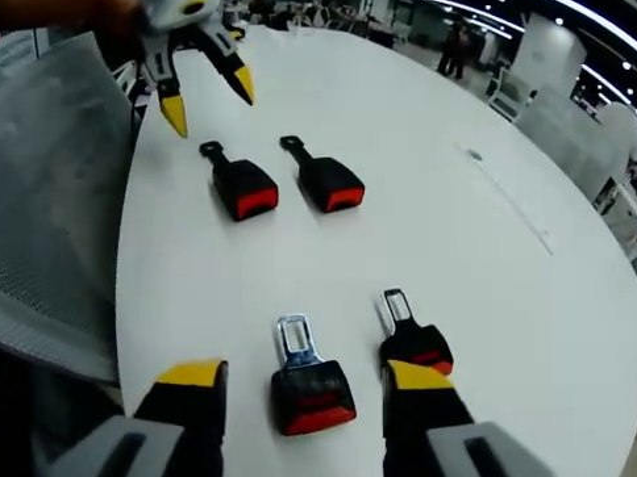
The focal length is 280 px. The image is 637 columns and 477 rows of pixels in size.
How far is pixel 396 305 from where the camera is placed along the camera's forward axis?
0.764ft

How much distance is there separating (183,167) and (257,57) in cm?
60.4

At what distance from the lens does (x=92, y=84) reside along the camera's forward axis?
0.253 metres

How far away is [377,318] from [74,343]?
0.244 metres

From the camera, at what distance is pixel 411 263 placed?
0.272 metres

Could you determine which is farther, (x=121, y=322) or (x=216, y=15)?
(x=216, y=15)

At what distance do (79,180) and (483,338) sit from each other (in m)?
0.460

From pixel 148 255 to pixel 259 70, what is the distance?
0.583 meters

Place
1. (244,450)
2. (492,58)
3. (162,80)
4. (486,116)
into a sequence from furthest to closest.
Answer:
1. (492,58)
2. (486,116)
3. (162,80)
4. (244,450)

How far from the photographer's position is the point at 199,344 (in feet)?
0.589

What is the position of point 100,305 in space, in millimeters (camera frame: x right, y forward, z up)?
(-195, 190, -61)

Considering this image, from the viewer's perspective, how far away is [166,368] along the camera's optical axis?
16.1 cm

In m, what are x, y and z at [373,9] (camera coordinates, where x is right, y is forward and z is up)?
(1.330, 4.411, 4.902)

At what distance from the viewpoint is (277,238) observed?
0.850 ft

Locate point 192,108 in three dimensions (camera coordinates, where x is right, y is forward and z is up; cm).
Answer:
(-21.3, 41.1, 22.9)

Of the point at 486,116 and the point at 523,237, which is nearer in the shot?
the point at 523,237

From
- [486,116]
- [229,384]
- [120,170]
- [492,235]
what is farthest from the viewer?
[486,116]

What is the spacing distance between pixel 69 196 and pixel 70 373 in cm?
18.6

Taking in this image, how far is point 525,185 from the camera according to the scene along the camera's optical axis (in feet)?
1.590

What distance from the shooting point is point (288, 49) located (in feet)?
2.710

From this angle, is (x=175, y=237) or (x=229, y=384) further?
(x=175, y=237)

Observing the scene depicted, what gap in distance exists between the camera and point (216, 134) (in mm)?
361

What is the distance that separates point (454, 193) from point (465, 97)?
790 mm
